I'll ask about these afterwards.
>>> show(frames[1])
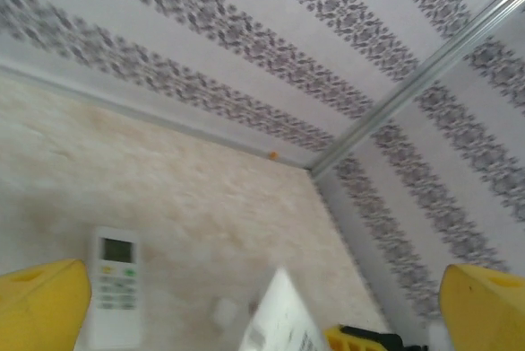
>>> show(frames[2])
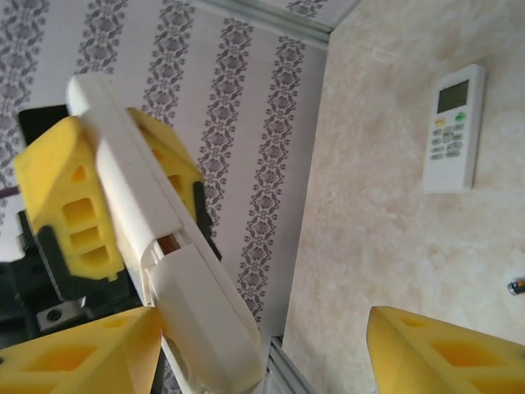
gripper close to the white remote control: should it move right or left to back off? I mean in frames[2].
Left.
